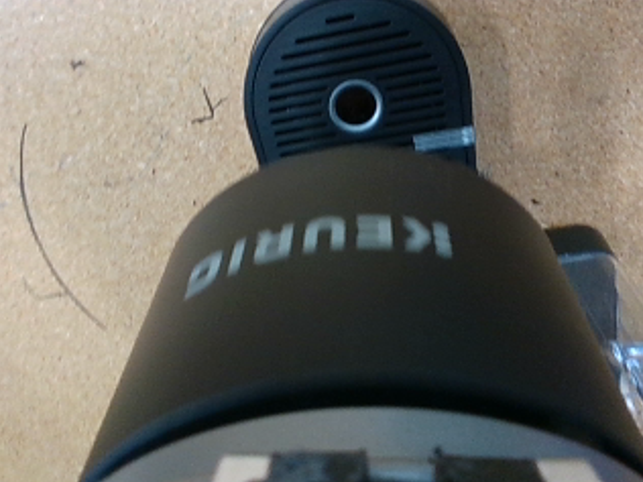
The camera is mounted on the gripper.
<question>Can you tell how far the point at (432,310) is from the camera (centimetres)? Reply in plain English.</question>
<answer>The point at (432,310) is at a depth of 11 cm.</answer>
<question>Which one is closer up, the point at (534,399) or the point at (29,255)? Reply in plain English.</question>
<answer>When the point at (534,399) and the point at (29,255) are compared by distance to the camera, the closer is the point at (534,399).</answer>
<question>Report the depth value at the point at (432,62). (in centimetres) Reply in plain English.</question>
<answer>The camera is separated from the point at (432,62) by 31 cm.</answer>
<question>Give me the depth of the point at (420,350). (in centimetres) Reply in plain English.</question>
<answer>The z-distance from the camera to the point at (420,350) is 10 cm.</answer>
